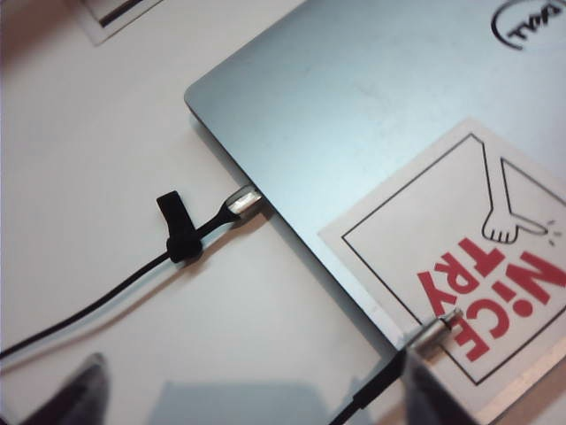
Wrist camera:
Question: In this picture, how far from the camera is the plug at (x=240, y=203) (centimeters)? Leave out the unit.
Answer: 20.9

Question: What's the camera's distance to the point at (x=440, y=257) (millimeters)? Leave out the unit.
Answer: 165

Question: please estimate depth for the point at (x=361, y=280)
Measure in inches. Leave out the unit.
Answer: 6.6

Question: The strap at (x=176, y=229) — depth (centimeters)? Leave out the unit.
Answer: 22.1

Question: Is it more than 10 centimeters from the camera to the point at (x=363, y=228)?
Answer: Yes

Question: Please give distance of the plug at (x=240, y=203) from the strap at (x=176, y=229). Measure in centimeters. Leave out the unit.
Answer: 4.1

